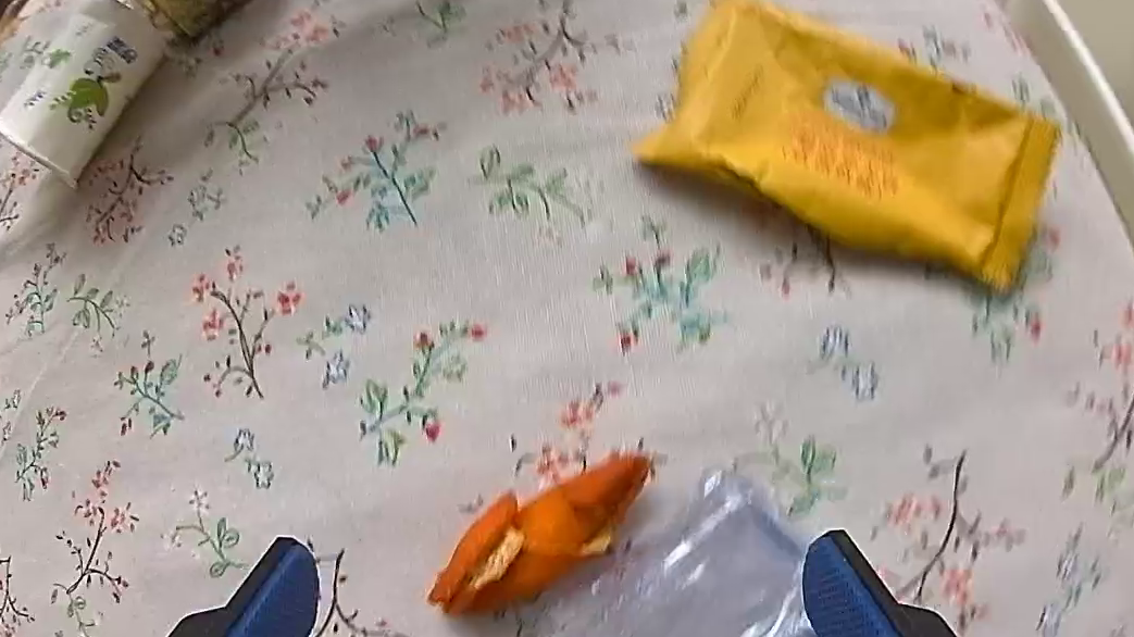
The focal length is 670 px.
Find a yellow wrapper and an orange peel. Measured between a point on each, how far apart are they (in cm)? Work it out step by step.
Yellow wrapper: pixel (857, 144), depth ≈ 19.3 cm
Orange peel: pixel (536, 533), depth ≈ 18.2 cm
Difference in the image plane ≈ 15.6 cm
Depth difference = 19.3 - 18.2 = 1.1 cm
Distance = √(difference in the image plane² + depth difference²) = √(15.6² + 1.1²) = 15.6 cm
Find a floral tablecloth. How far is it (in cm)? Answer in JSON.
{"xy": [399, 255], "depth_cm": 22.2}
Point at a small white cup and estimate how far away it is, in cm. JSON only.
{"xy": [78, 94], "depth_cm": 21.7}
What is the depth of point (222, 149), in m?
0.25
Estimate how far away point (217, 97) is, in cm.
25.0
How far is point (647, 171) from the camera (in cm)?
21.3
